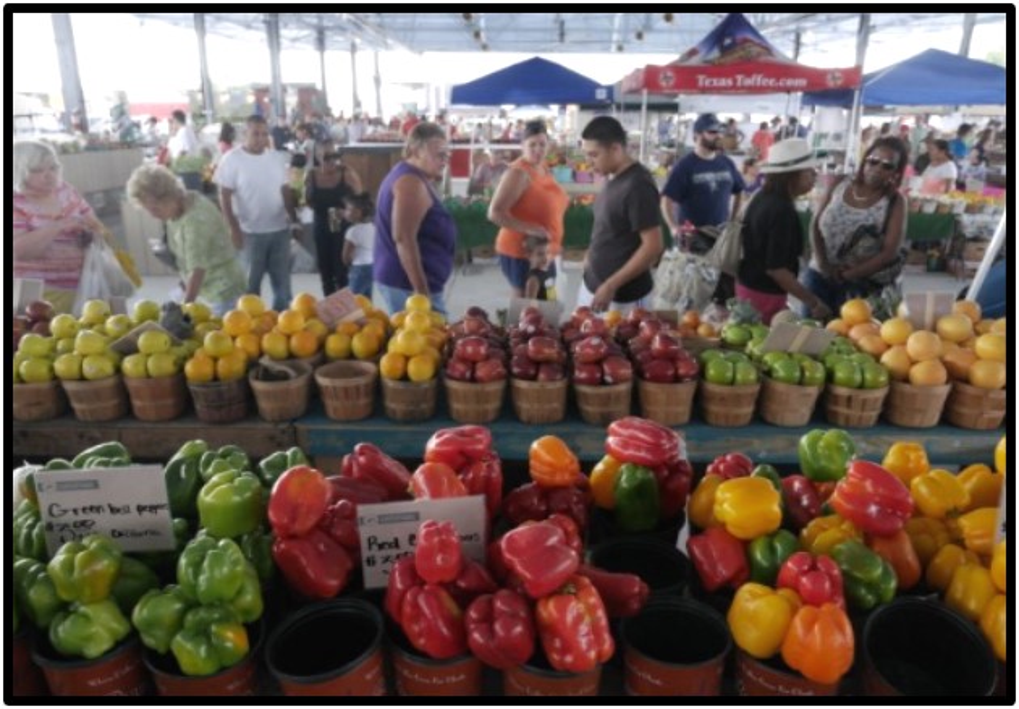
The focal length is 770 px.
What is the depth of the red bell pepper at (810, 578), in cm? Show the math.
Opposite edges: (776, 579), (843, 579)
Real span ≈ 10.1 cm
Span in pixels = 843 - 776 = 67 px
Distance = focal length · real span / span in pixels = 770 · 10.1 / 67 = 116.1 cm
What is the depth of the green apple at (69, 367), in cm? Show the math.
Opposite edges: (52, 366), (81, 366)
Real span ≈ 9.6 cm
Span in pixels = 81 - 52 = 29 px
Distance = focal length · real span / span in pixels = 770 · 9.6 / 29 = 254.9 cm
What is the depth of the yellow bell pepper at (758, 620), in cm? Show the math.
Opposite edges: (785, 589), (755, 658)
Real span ≈ 11.3 cm
Span in pixels = √((785 - 755)² + (658 - 589)²) = 75 px
Distance = focal length · real span / span in pixels = 770 · 11.3 / 75 = 116.0 cm
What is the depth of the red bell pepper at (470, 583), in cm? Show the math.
Opposite edges: (450, 595), (486, 568)
Real span ≈ 7.1 cm
Span in pixels = √((486 - 450)² + (595 - 568)²) = 45 px
Distance = focal length · real span / span in pixels = 770 · 7.1 / 45 = 121.5 cm
